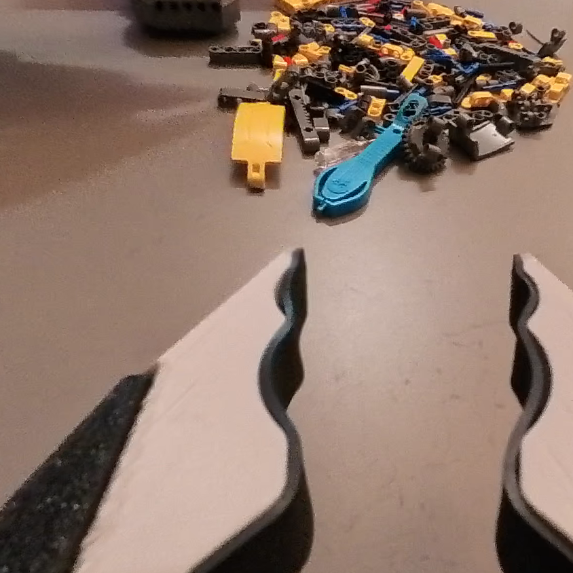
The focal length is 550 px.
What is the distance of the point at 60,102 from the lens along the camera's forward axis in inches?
13.17

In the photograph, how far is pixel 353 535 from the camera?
0.559ft

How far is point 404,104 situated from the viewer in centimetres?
30.6

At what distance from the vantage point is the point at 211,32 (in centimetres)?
39.3

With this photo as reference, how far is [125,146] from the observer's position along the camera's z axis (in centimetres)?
30.9

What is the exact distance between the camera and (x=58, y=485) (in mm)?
82
